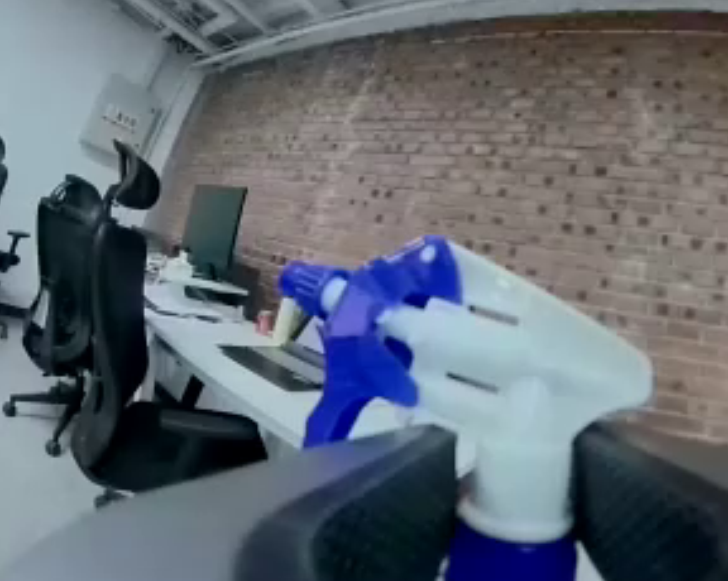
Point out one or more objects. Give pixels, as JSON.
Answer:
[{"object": "spray bottle", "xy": [501, 420]}]

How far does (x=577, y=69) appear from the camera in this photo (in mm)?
1222

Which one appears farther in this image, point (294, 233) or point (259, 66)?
point (259, 66)

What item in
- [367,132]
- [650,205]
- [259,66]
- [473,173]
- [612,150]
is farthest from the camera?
[259,66]

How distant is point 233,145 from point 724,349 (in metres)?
2.841

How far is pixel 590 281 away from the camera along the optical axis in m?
1.102

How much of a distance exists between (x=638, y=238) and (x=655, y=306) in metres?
0.241

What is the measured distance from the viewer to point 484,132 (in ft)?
4.705

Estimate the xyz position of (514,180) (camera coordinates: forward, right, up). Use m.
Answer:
(1.321, 0.553, 0.416)

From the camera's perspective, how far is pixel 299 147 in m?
2.101

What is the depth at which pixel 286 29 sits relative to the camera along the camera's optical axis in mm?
2459

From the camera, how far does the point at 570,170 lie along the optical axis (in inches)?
46.95

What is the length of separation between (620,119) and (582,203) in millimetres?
379

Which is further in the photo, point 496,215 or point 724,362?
point 496,215

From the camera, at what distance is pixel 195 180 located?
8.920 feet

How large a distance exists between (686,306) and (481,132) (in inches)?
41.42

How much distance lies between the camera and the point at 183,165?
9.550 ft

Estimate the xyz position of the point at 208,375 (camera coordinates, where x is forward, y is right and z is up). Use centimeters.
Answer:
(97.3, -38.3, -20.7)
